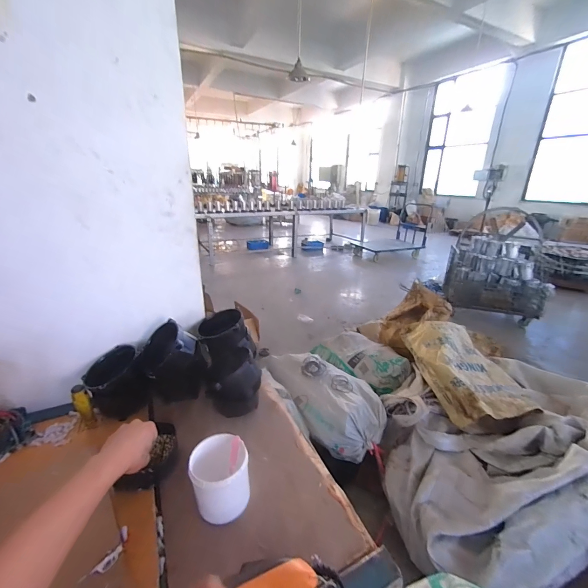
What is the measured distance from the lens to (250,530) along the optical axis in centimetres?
49.9

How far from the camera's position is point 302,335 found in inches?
114.39

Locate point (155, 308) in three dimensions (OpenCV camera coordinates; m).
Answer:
(-0.368, 0.039, 0.785)

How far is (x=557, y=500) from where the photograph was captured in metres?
1.004

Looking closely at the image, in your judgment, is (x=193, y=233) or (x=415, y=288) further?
(x=415, y=288)

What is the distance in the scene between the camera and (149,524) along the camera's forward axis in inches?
19.64

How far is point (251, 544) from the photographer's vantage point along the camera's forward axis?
482 millimetres

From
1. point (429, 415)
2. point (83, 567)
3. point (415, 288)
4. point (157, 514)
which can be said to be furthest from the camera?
point (415, 288)

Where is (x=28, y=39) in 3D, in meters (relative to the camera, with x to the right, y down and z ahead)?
(-0.493, -0.471, 0.547)

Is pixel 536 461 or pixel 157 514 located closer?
pixel 157 514

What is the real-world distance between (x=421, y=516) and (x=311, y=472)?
0.788m

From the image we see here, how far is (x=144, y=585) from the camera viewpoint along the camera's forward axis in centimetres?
42.5

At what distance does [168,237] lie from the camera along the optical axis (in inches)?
29.48

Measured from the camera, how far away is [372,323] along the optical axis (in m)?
2.545

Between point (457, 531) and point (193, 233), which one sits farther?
point (457, 531)

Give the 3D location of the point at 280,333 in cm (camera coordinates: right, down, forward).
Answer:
(-13.3, 38.6, 286.0)

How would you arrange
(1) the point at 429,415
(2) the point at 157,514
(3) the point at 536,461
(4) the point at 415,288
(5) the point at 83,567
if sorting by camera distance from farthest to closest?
(4) the point at 415,288 → (1) the point at 429,415 → (3) the point at 536,461 → (2) the point at 157,514 → (5) the point at 83,567

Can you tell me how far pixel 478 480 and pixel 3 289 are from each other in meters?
1.623

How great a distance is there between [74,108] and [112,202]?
18.7cm

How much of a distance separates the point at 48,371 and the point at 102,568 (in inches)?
19.08

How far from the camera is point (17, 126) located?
0.573 m

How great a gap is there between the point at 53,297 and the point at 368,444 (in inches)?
50.13

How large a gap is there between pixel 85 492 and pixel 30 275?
0.519 metres
